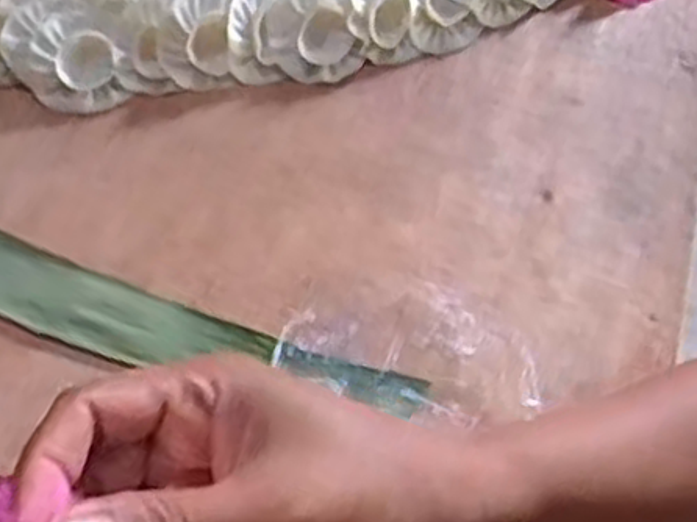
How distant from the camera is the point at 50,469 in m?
0.277

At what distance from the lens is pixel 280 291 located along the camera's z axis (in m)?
0.645

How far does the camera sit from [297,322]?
2.055 feet

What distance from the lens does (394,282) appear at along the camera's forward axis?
640mm

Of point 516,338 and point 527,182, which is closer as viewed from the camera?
point 516,338

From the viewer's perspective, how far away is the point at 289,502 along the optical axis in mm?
278

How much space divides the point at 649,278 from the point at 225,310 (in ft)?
0.845

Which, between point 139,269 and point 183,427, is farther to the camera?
point 139,269

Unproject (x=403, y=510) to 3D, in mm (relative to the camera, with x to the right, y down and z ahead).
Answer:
(16, 69, 295)

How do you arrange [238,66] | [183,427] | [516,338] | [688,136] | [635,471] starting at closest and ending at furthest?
[183,427] < [635,471] < [516,338] < [688,136] < [238,66]

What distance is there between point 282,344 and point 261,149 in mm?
150

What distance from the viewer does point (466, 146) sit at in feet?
2.301

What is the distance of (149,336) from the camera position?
637 millimetres

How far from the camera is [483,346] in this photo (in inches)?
23.62

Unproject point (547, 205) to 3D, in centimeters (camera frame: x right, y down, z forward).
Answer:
(12.8, -3.5, 65.8)

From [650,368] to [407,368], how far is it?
14.2cm

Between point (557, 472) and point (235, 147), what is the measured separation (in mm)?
422

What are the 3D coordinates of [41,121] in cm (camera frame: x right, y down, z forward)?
(-21.8, -10.0, 75.2)

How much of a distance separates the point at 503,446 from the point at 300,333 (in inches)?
11.69

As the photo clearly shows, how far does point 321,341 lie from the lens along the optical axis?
2.015 feet

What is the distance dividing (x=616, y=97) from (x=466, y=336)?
21.4cm

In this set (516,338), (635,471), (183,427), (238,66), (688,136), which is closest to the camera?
(183,427)
